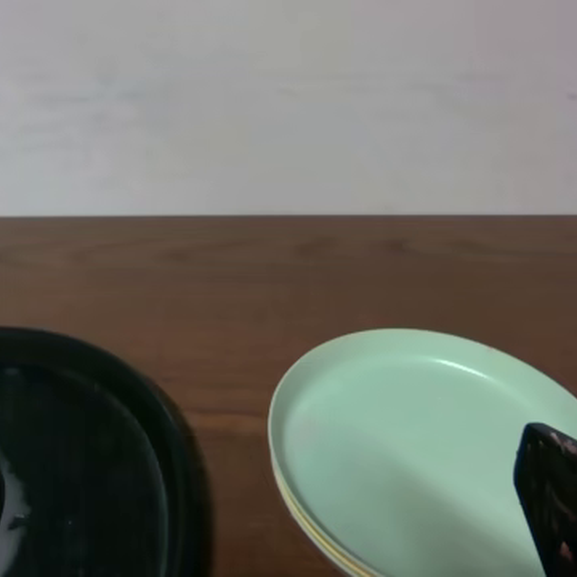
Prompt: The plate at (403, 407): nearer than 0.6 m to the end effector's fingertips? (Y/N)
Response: Y

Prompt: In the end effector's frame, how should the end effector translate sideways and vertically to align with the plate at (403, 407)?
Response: right by 0.100 m, then down by 0.136 m

